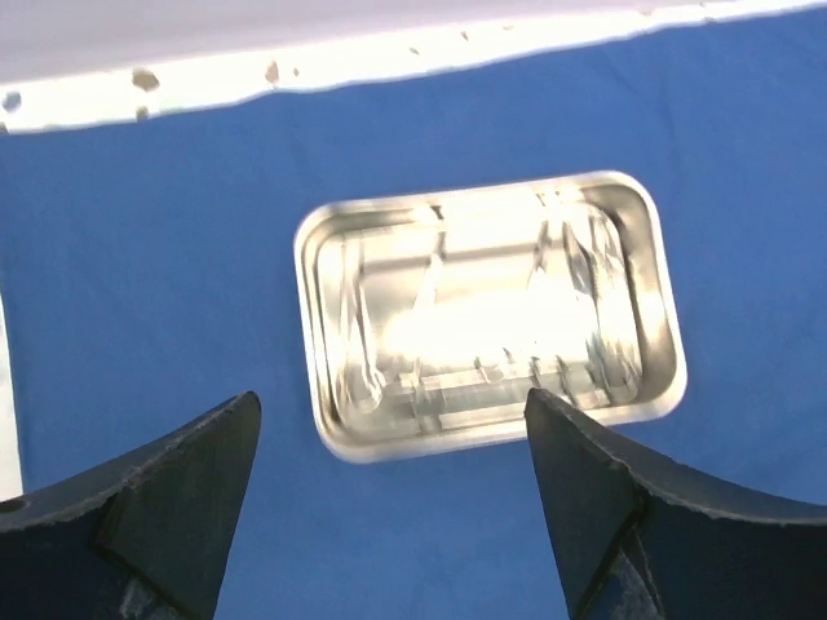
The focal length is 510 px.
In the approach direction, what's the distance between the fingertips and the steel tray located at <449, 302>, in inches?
It's 6.6in.
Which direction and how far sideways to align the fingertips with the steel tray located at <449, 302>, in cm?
2.9cm right or so.
